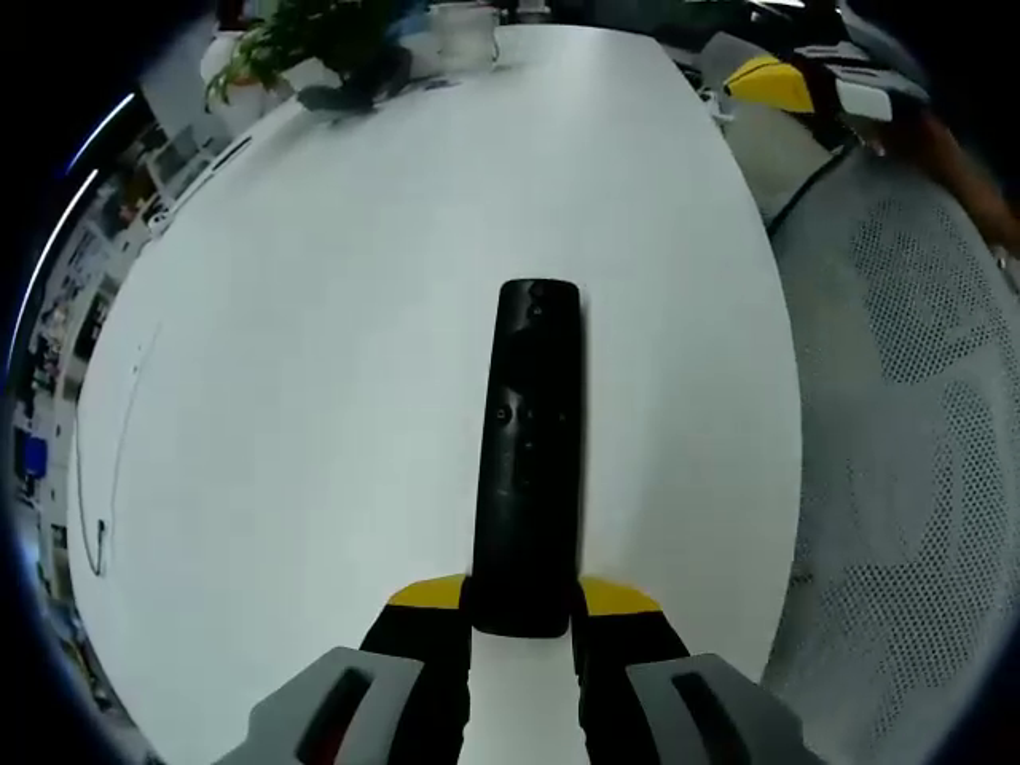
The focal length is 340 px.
- width of the slim black remote in scene: 37 mm
- camera-nearest of the table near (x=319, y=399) and the slim black remote: the slim black remote
- the table to the slim black remote near (x=528, y=455) straight line: 120 mm
